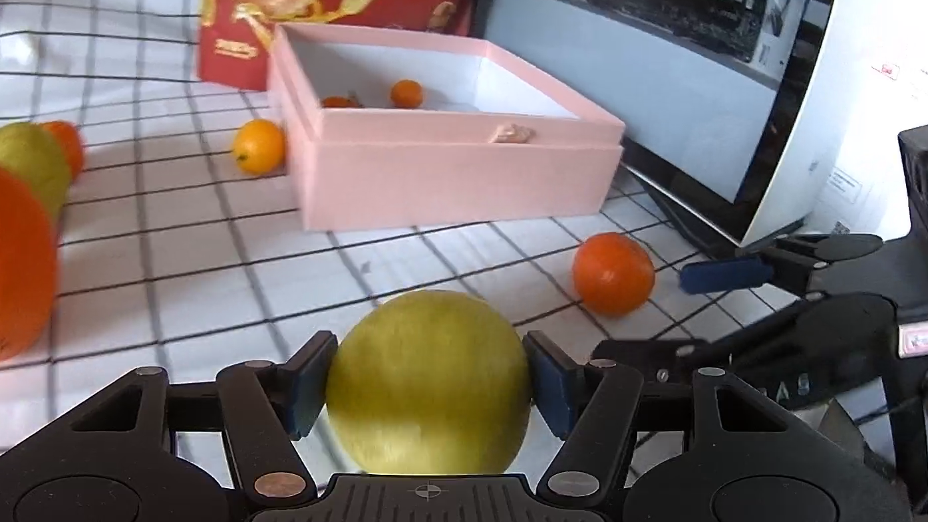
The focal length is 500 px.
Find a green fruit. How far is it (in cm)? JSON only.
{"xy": [26, 164], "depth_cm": 17.5}
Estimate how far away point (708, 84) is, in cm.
29.4
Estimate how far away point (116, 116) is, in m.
0.333
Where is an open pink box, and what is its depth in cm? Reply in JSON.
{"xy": [458, 174], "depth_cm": 26.9}
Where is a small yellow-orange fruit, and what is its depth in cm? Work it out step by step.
Position in the image: (259, 145)
Edge pixels: (259, 118), (259, 176)
Span in the image = 176 - 118 = 58 px
Actual span ≈ 3.5 cm
Distance from the camera = focal length × actual span / span in the image = 500 × 3.5 / 58 = 30.2 cm
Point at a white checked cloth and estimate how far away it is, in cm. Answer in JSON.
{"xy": [159, 247], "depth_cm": 22.0}
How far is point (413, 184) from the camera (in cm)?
26.1
